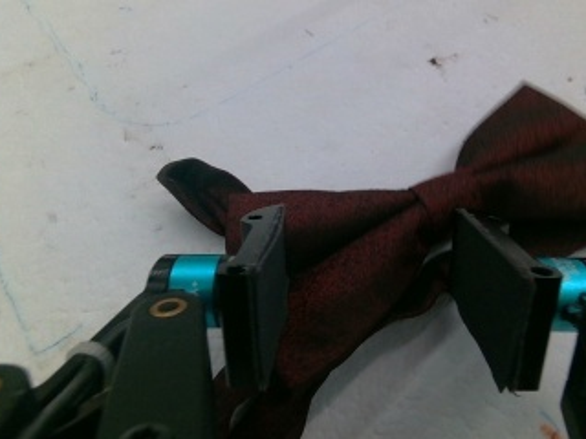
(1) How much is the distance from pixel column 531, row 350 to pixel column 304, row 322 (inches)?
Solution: 1.8 in
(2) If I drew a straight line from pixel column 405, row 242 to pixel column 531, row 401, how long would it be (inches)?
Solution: 2.0 in
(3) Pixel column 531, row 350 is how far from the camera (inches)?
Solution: 2.5 in
